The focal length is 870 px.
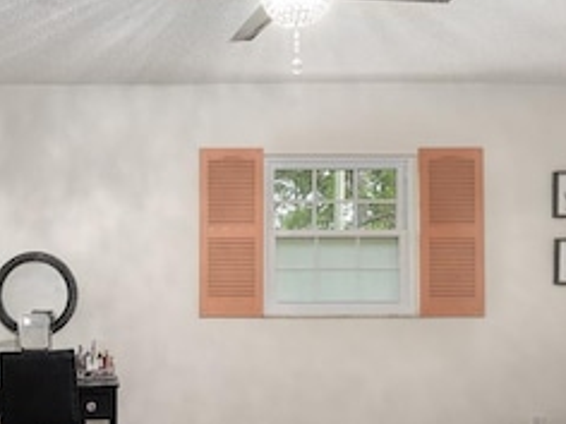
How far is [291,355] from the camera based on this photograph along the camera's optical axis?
531cm

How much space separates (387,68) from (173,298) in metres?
1.77

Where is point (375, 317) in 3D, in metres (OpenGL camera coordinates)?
(0.53, -0.64, -5.44)

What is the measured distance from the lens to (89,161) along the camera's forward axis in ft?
17.0

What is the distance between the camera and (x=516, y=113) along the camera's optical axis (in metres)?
5.70

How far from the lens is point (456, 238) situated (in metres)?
5.56

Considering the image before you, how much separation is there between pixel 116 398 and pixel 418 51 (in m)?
2.44

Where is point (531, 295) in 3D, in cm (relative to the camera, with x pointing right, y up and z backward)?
(144, -52, -563)

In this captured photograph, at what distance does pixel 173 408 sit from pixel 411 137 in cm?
216

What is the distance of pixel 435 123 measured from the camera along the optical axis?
18.4ft

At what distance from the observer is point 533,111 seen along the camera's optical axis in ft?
18.8

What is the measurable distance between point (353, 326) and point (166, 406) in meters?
1.22

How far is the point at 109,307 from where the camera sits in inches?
201

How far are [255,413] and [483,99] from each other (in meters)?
2.31

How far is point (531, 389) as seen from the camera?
5.57 metres

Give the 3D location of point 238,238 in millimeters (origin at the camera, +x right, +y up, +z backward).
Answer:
(-274, -161, -5304)

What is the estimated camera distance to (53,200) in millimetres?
5117

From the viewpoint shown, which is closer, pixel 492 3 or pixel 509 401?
pixel 492 3

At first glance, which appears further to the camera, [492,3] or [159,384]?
[159,384]

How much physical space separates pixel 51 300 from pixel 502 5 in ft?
9.24

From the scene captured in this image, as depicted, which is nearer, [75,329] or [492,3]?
[492,3]
